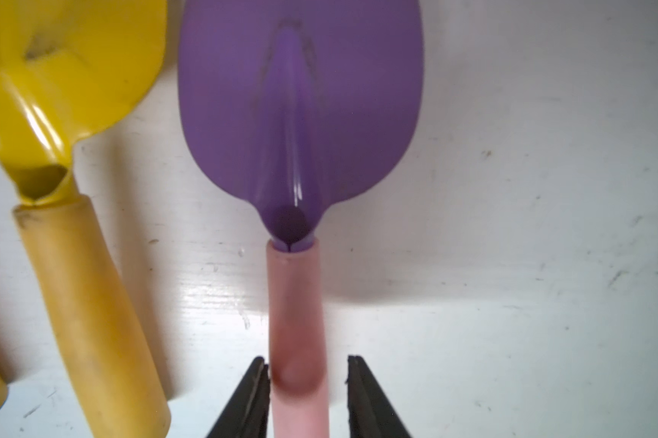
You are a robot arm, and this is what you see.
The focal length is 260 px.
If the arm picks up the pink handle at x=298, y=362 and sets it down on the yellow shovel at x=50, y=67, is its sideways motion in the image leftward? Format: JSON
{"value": "yes"}

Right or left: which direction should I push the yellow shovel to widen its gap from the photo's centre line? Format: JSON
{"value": "left"}

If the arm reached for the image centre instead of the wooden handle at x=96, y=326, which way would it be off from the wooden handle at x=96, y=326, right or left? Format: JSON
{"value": "right"}

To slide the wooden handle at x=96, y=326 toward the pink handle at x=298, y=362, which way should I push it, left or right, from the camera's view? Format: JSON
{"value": "right"}

